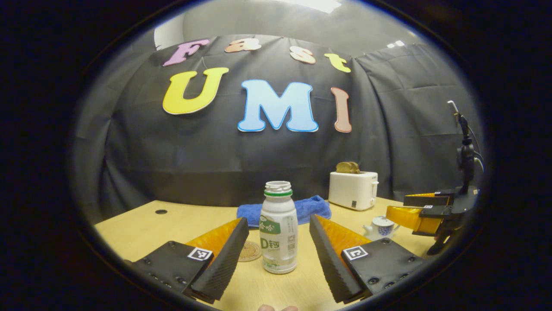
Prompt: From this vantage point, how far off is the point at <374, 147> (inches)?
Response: 28.5 inches.

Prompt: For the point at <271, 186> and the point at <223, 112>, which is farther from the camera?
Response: The point at <223, 112>.

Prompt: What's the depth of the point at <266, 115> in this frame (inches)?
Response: 24.6 inches.

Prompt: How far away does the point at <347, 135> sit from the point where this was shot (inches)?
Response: 28.3 inches.

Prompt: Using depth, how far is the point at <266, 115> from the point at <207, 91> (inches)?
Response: 14.0 inches.

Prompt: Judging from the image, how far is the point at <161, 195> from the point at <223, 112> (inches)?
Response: 24.9 inches.

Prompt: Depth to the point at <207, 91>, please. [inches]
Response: 22.7 inches.

